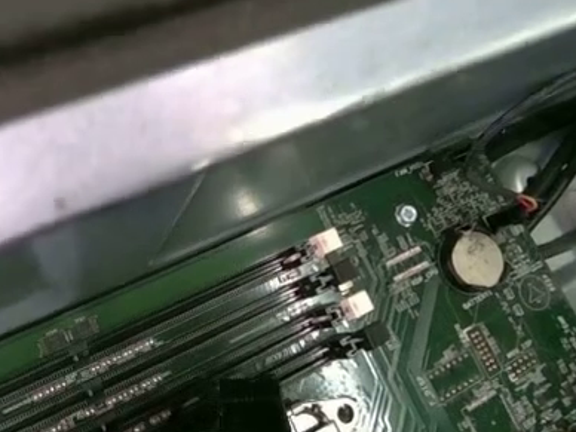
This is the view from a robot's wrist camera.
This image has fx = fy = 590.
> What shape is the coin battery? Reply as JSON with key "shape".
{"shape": "round"}
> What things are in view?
In view are a green circuit board, memory slots with black and white latches, a coin battery, a screw, some cables and a grey metal case wall.
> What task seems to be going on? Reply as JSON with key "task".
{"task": "working on the inside of a computer"}
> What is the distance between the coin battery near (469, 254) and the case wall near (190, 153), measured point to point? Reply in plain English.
Roughly 18.8 centimeters in a straight line.
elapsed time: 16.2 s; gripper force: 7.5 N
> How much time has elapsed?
The elapsed time is 16.2 s.
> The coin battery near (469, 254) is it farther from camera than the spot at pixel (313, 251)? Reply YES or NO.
YES
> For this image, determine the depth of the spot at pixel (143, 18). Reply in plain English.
Approximately 3.5 centimeters.
